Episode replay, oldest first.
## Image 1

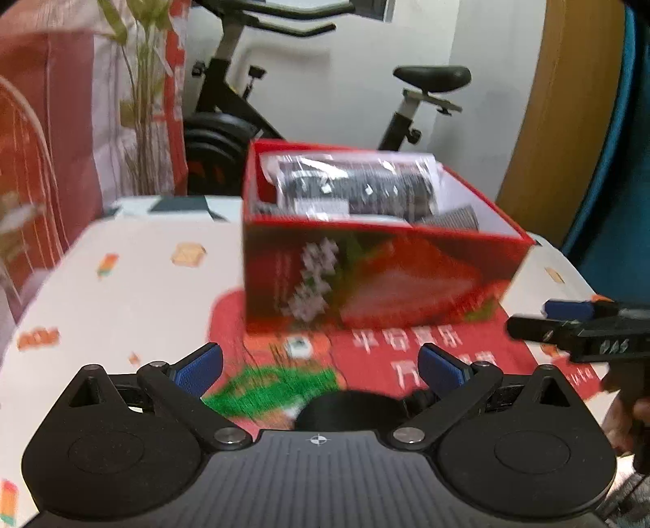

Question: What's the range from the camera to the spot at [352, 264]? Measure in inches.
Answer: 9.7 inches

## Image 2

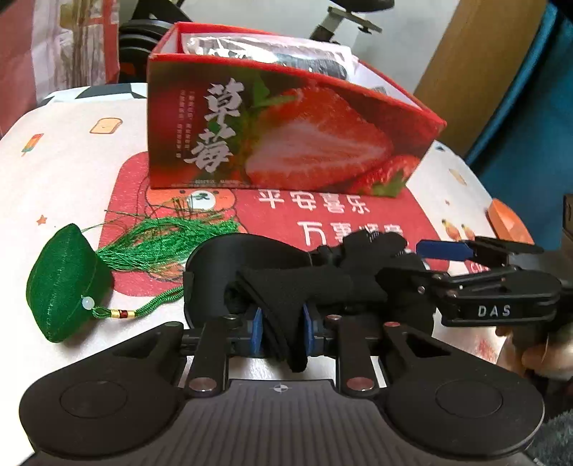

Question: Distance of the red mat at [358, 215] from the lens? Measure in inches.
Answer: 11.3 inches

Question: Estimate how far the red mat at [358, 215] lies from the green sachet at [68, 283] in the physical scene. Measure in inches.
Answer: 10.7 inches

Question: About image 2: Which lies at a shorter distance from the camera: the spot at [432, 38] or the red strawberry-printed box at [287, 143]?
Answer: the red strawberry-printed box at [287, 143]

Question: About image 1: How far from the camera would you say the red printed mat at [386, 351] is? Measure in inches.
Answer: 11.6 inches

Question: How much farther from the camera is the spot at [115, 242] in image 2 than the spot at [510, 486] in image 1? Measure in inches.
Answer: 5.6 inches

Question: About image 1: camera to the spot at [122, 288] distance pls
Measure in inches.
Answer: 11.7 inches

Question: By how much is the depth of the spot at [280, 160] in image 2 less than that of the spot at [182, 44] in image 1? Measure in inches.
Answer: 11.1 inches

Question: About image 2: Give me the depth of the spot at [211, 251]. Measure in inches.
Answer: 6.8 inches

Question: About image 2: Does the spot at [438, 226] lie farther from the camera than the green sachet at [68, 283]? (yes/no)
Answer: yes

